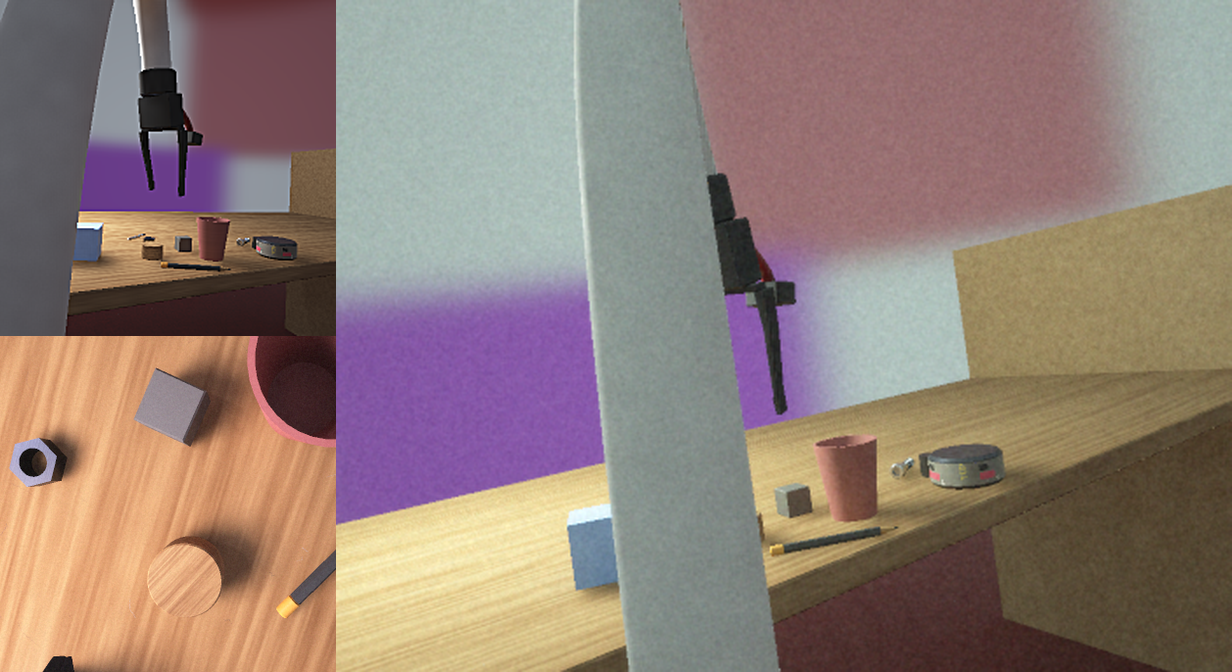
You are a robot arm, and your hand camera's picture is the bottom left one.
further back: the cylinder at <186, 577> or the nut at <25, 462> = The nut.
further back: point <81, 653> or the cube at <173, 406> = Point <81, 653>.
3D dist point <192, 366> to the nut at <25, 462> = 12 cm.
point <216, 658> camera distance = 23 cm.
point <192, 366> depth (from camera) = 22 cm.
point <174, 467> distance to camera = 23 cm.
